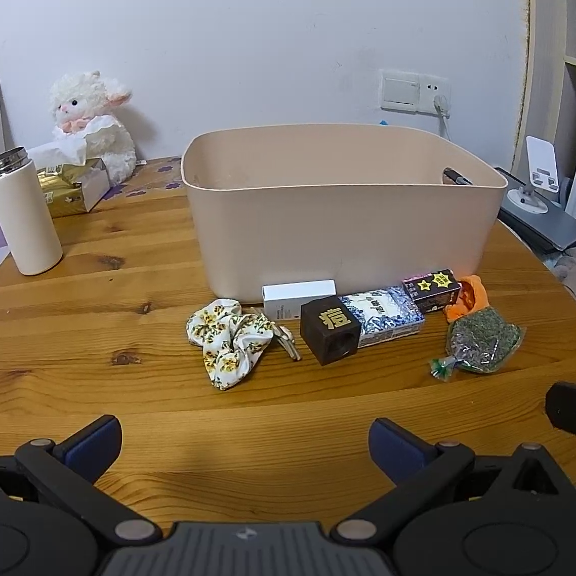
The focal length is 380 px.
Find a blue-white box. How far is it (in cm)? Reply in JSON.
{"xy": [387, 315], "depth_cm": 28.7}
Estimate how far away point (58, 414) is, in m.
0.262
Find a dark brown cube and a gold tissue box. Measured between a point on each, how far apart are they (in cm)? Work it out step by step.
Dark brown cube: pixel (328, 329), depth ~ 26.6 cm
Gold tissue box: pixel (73, 189), depth ~ 51.1 cm
Difference in the image plane ~ 39.0 cm
Depth difference = 51.1 - 26.6 = 24.5 cm
Distance = sqrt(difference in the image plane**2 + depth difference**2) = sqrt(39.0**2 + 24.5**2) = 46.1 cm
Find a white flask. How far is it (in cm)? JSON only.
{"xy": [13, 189], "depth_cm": 33.7}
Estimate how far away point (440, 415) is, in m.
0.238
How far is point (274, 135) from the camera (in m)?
0.400
